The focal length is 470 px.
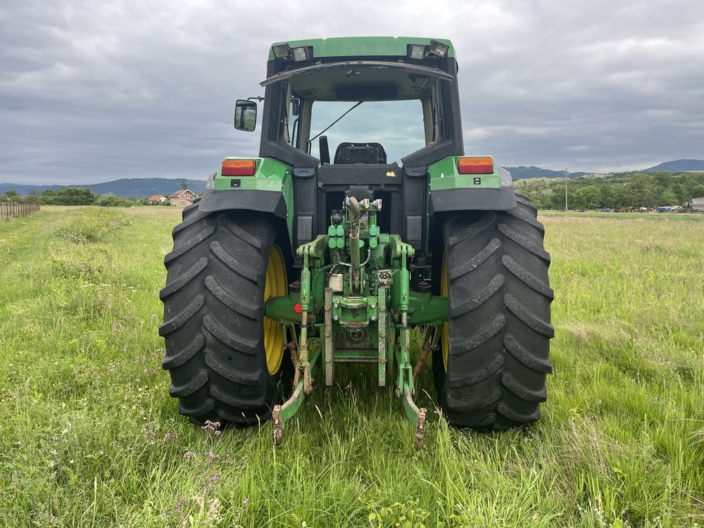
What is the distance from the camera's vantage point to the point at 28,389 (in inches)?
113

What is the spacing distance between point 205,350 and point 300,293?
58 centimetres

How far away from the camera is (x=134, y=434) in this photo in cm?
239

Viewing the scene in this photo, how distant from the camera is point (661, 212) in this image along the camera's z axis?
6378cm

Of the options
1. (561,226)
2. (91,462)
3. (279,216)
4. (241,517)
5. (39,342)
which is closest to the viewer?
(241,517)

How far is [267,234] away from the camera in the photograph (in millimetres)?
2697

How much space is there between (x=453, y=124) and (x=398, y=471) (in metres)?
2.30

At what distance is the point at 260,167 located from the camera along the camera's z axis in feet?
9.21

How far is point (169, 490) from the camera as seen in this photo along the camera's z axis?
2.06m

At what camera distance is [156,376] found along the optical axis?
3.42 metres

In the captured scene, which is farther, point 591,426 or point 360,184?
point 360,184

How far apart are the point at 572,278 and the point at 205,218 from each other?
5920 millimetres

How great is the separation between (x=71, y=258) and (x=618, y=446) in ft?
25.8

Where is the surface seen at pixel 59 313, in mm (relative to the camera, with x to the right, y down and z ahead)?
(-2999, 509, 4789)

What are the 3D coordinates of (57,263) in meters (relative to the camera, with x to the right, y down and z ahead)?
(-4.44, -0.01, 7.03)

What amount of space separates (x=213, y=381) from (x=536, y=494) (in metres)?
1.64

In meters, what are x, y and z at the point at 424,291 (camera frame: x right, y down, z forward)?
(0.48, 0.19, 3.12)

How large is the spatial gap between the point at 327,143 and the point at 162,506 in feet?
9.83

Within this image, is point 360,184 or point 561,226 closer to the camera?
point 360,184

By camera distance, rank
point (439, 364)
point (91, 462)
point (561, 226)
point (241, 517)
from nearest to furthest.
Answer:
point (241, 517), point (91, 462), point (439, 364), point (561, 226)

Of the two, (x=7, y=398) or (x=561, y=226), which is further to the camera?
(x=561, y=226)

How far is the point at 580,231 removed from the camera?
1797 cm

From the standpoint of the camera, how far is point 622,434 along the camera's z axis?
97.6 inches
